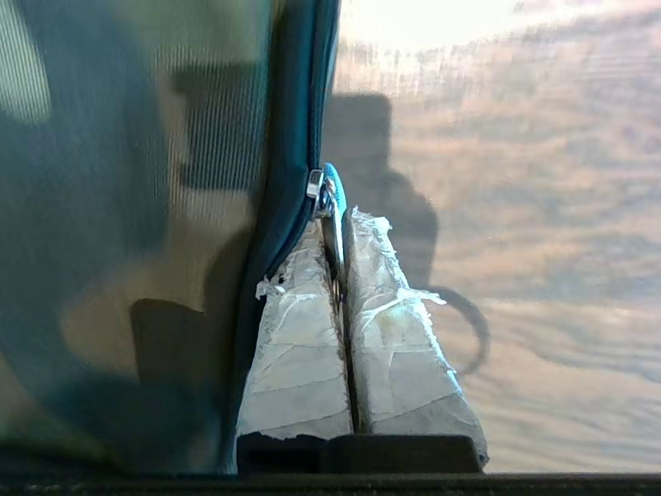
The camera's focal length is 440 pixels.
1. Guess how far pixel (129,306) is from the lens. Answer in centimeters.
~24.4 cm.
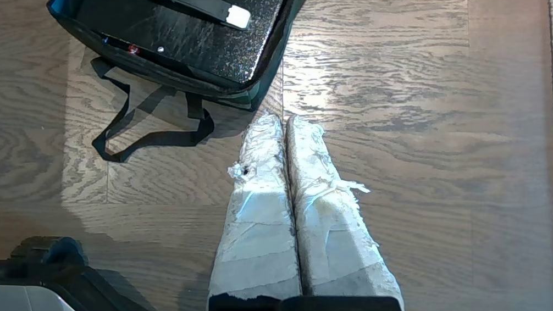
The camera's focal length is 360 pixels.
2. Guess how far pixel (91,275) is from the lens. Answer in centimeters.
~39.5 cm.
